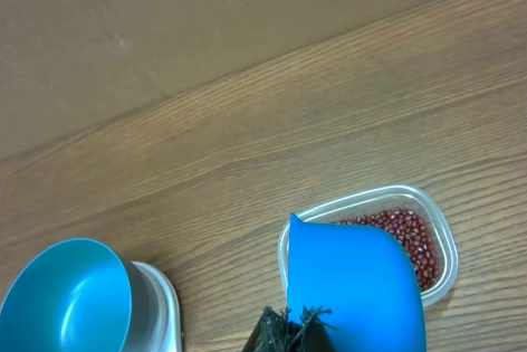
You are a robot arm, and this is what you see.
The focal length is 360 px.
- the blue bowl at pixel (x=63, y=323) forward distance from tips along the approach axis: 25.2 cm
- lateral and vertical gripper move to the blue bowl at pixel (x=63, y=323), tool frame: Left 28.2 cm and down 23.9 cm
